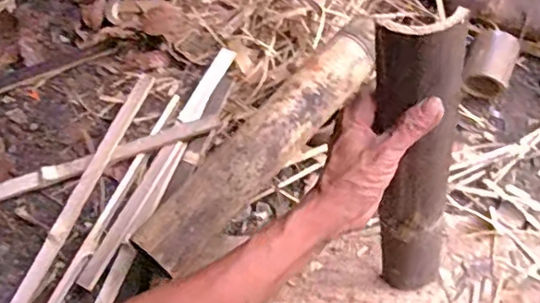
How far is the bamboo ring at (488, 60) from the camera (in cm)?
85.0
